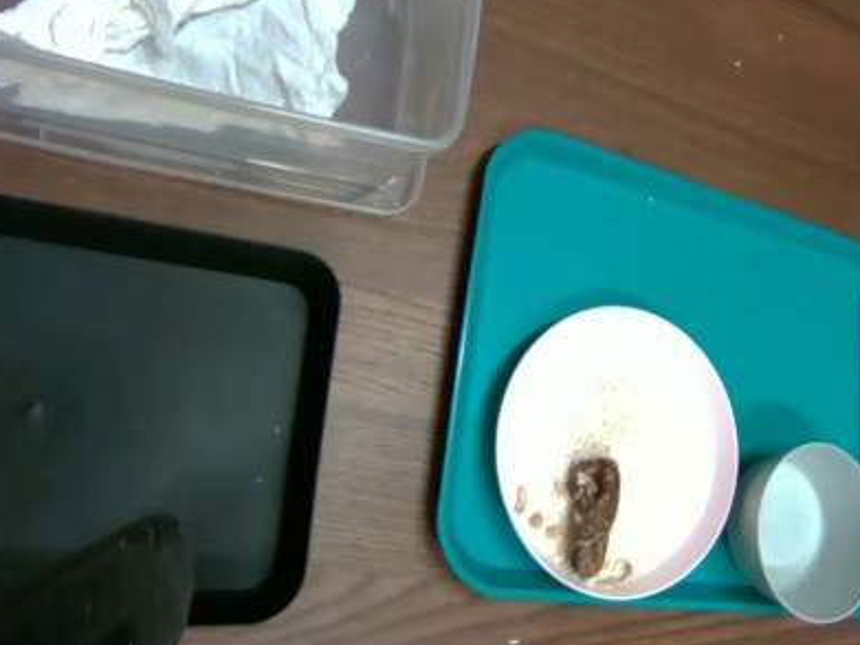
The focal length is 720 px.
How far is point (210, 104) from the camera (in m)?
0.324
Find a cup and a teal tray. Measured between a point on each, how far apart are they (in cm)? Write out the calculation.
Cup: pixel (803, 525), depth ≈ 53.5 cm
Teal tray: pixel (608, 232), depth ≈ 51.9 cm
Gap in the image plane ≈ 26.4 cm
Depth gap = 53.5 - 51.9 = 1.6 cm
Distance = sqrt(gap in the image plane^2 + depth gap^2) = sqrt(26.4^2 + 1.6^2) = 26.4 cm
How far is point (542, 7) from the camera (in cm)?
53.4
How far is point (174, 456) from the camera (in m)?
0.366
